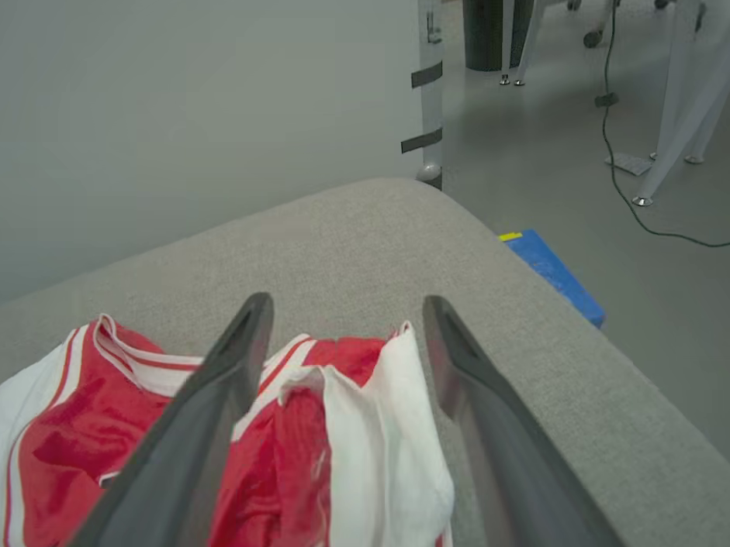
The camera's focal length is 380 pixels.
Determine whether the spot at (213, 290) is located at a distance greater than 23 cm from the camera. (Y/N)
Y
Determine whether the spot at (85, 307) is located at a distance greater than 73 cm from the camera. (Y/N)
N
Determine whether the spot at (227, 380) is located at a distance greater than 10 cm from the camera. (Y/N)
N
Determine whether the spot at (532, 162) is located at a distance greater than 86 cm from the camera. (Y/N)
Y
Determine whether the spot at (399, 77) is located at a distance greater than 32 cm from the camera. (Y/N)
Y
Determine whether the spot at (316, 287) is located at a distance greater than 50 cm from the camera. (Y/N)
N
